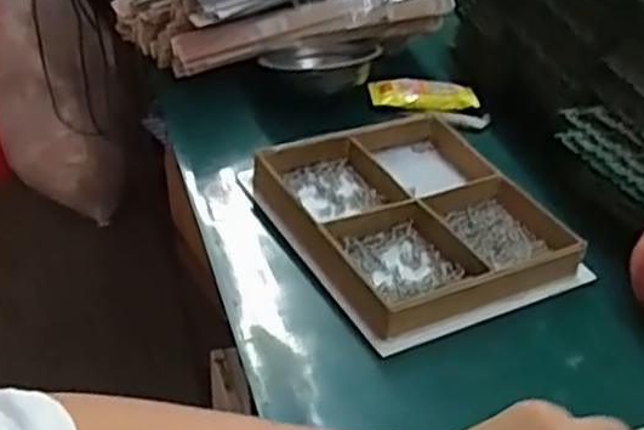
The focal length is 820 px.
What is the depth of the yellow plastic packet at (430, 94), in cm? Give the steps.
Edge pixels: (368, 92), (478, 99)
Physical size ≈ 11.9 cm
Size in pixels = sqrt((478 - 368)^2 + (99 - 92)^2) = 110 px
Depth = focal length * physical size / size in pixels = 820 * 11.9 / 110 = 88.7 cm
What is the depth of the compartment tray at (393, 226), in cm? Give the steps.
Edge pixels: (246, 184), (581, 282)
Physical size ≈ 30.9 cm
Size in pixels = sqrt((581 - 246)^2 + (282 - 184)^2) = 349 px
Depth = focal length * physical size / size in pixels = 820 * 30.9 / 349 = 72.6 cm
